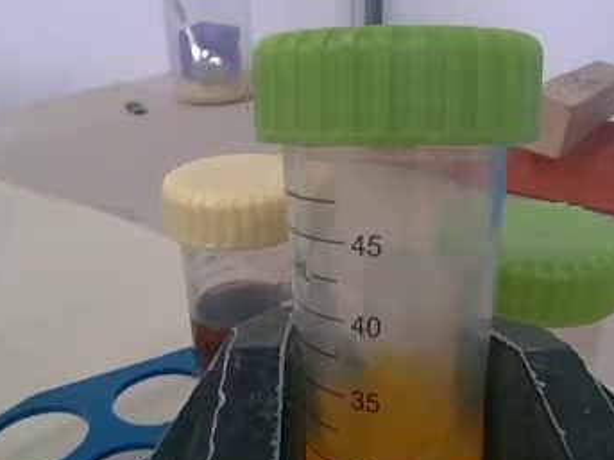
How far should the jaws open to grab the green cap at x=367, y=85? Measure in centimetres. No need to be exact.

Maybe 1 centimetre.

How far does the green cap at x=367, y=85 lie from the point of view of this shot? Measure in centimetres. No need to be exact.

The depth is 7 centimetres.

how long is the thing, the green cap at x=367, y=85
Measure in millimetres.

Somewhere around 31 millimetres.

